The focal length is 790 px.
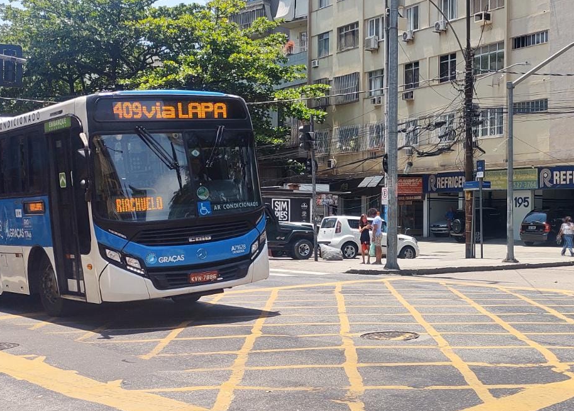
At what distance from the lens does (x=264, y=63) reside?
3935cm

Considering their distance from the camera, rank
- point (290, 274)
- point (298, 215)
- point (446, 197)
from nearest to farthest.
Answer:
point (290, 274) → point (298, 215) → point (446, 197)

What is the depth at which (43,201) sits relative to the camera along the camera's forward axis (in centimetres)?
1209

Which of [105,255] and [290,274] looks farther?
[290,274]

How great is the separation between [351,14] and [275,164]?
10.1m

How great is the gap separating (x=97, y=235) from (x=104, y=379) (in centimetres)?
342

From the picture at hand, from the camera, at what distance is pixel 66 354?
30.1ft

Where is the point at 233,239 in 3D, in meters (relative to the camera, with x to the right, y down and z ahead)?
(-0.79, 0.51, 11.69)

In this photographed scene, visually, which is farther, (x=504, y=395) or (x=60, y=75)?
(x=60, y=75)

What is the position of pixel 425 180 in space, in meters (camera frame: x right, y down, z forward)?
(7.46, -1.34, 42.61)

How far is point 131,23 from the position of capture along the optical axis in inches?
1455

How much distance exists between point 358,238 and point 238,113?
16.7m

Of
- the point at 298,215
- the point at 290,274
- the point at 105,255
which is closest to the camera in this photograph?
the point at 105,255

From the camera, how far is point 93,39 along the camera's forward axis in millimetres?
36977

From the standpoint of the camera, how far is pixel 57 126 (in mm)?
11624

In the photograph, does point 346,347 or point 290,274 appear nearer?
point 346,347

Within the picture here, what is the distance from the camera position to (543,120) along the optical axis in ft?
121

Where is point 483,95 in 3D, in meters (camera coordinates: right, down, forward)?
(9.64, -5.40, 38.98)

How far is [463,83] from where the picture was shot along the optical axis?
128 ft

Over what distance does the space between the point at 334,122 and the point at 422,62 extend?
7.47 meters

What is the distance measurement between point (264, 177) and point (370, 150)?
921cm

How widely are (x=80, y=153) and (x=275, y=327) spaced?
11.7ft

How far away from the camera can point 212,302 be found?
13.8 meters
